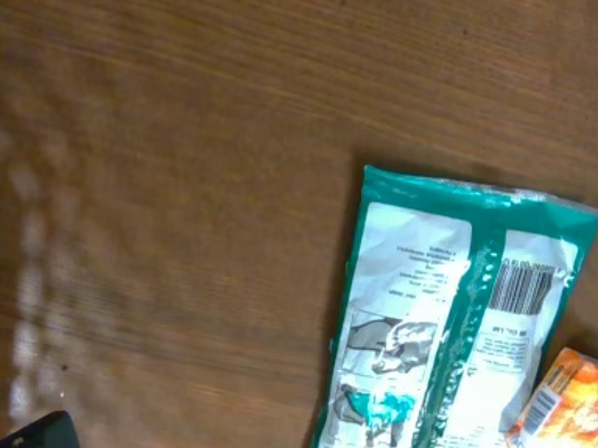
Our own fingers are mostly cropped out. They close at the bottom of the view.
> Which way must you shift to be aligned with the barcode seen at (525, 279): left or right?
right
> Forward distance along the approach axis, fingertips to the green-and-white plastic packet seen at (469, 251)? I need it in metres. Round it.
approx. 0.18 m
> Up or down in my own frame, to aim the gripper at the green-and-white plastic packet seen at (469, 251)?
down
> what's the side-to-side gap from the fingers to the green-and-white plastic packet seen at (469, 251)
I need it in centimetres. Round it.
right by 7 cm
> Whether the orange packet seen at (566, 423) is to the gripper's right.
yes
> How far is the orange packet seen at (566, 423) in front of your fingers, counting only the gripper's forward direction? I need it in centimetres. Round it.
approx. 16 cm
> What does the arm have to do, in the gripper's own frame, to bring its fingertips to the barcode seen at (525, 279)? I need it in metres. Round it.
right by 0.11 m; down by 0.06 m; forward by 0.19 m
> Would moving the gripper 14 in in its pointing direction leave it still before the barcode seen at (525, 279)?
no
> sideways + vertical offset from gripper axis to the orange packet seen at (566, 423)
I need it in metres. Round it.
right by 0.14 m; down by 0.15 m
